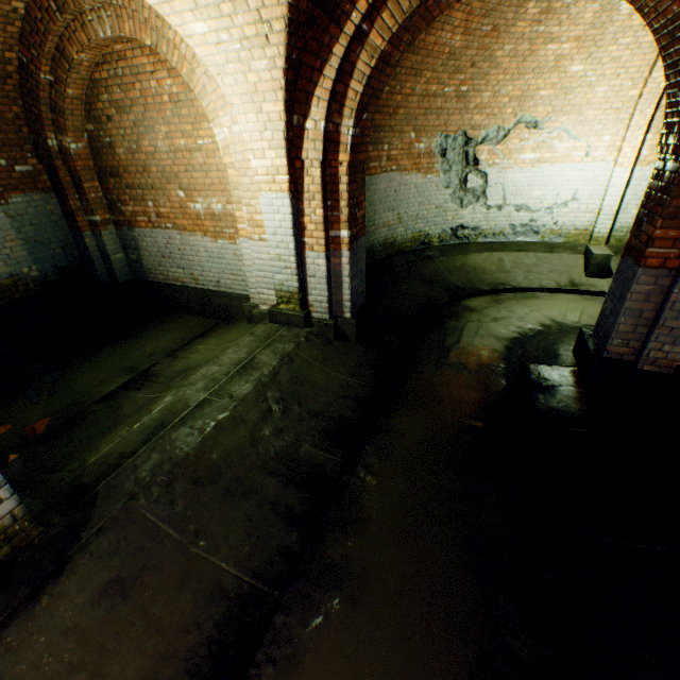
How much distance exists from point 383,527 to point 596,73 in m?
8.39

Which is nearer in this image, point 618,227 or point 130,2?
point 130,2

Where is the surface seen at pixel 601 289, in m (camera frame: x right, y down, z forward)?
(5.34, -1.03, 6.94)

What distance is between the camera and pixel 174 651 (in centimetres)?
212

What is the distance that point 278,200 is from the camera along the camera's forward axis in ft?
14.3

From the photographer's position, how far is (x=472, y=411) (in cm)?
413

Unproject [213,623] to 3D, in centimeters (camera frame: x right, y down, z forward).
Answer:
(-84, 188, 225)

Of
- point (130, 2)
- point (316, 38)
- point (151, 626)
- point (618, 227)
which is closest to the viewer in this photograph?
point (151, 626)

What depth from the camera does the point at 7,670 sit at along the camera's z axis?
1889 millimetres

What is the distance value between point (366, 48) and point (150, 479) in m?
4.59

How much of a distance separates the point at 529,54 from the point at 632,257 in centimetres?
472

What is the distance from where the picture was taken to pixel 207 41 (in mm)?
3463

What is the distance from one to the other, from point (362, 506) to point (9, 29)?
25.1 ft

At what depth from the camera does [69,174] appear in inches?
237

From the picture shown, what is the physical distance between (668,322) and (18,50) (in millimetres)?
9108

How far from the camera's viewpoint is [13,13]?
455 cm

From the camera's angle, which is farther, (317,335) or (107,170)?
(107,170)

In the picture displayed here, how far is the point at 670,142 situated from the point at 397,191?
169 inches

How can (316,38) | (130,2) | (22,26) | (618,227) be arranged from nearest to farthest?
1. (316,38)
2. (130,2)
3. (22,26)
4. (618,227)

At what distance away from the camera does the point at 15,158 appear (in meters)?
5.57

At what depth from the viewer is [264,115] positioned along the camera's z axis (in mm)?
3844

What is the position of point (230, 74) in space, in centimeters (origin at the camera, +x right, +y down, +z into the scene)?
(-118, -286, 366)

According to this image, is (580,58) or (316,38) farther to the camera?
(580,58)
